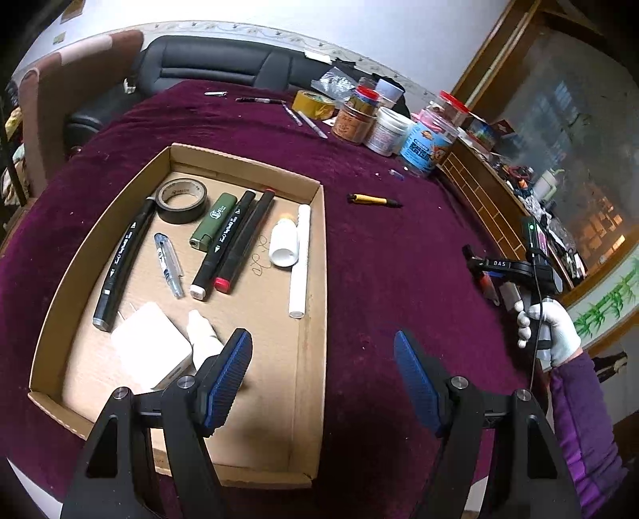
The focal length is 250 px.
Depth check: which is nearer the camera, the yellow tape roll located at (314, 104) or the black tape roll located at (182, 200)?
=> It's the black tape roll.
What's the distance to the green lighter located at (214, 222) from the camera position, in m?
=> The depth is 0.216 m.
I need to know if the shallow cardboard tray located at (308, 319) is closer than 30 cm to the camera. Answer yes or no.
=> Yes.
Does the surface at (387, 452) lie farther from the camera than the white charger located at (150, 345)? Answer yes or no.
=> Yes.
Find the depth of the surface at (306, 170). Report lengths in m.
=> Depth: 0.360 m.
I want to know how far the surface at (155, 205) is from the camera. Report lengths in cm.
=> The surface at (155, 205) sits about 20.5 cm away.
